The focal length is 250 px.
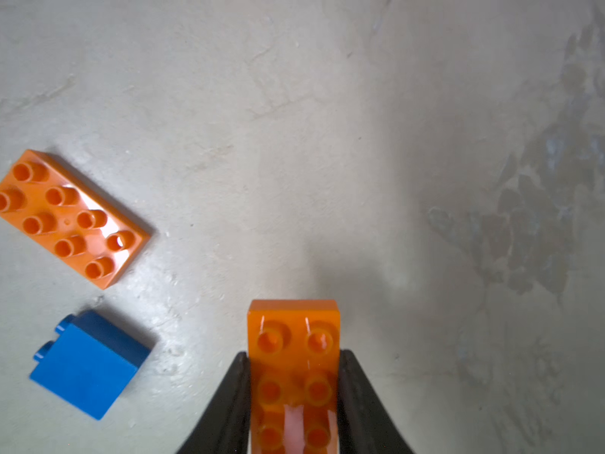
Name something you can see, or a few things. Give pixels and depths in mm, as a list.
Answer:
- loose long orange brick [65,218]: 119 mm

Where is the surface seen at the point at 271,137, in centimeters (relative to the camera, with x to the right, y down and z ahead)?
(-1.8, -4.7, 14.2)

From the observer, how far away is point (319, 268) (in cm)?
15.4

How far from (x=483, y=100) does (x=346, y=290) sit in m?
0.139

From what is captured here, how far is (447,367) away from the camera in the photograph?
176mm

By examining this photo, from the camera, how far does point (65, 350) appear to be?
0.120 metres

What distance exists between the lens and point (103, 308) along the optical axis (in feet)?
0.442

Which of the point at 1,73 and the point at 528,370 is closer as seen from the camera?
the point at 1,73

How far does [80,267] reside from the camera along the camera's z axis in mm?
122

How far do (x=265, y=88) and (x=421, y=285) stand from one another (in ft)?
0.478

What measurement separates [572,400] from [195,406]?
268 millimetres

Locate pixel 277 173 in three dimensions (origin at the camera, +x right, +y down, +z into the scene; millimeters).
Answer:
(-14, -28, 145)

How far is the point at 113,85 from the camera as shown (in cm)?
12.6

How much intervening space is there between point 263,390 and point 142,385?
0.095 meters

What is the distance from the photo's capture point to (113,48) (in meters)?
0.125

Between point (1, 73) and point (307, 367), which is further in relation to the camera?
point (1, 73)

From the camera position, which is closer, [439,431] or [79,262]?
[79,262]

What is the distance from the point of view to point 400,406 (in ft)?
0.564
